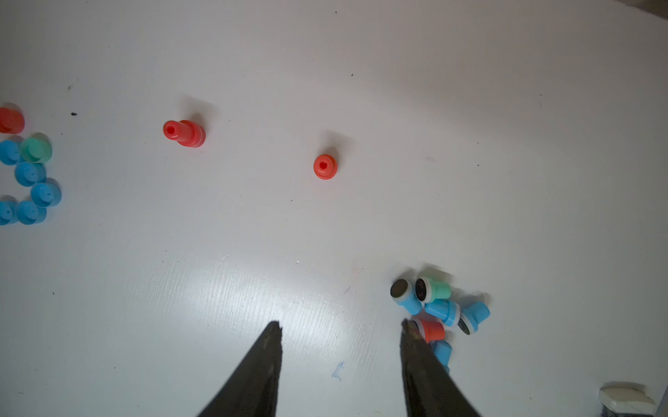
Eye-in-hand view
lens-to-point column 328, row 299 distance ... 11.0 in
viewer distance to point column 442, row 21 ... 10.2 in
straight-line distance point column 238, row 283 to point column 549, row 104 ... 16.1 in
